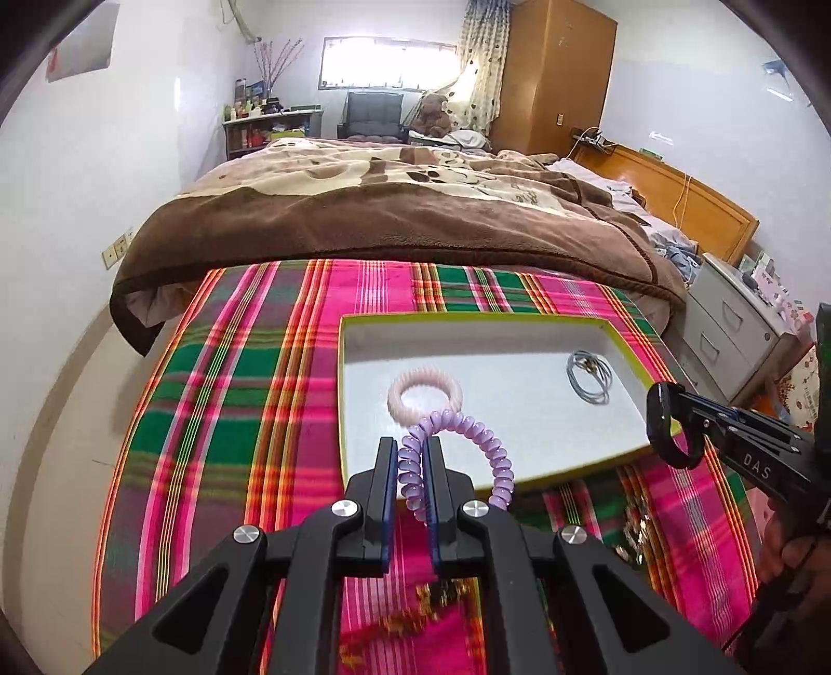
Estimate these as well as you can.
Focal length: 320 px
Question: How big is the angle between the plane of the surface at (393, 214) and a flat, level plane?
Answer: roughly 11°

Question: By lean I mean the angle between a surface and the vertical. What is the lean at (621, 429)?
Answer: roughly 89°

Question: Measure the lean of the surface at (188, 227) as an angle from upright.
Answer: roughly 57°

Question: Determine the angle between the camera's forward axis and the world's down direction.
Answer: roughly 49°

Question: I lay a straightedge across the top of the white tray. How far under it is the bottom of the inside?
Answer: roughly 1.1 in

